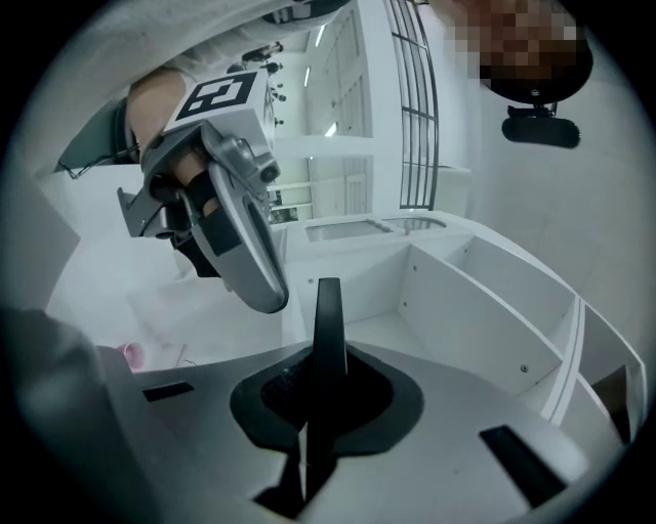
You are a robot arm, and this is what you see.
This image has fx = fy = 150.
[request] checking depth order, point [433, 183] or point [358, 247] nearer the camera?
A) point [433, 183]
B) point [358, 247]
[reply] B
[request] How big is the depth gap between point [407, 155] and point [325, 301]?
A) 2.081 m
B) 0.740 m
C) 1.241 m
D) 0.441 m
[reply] A
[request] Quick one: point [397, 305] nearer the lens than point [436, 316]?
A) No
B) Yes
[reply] A
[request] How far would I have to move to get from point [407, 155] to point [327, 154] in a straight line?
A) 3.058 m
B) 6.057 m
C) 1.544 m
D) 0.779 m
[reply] C
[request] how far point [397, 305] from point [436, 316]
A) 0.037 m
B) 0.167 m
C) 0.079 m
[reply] B
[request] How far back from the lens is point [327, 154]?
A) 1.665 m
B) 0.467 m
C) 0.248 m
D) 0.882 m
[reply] A
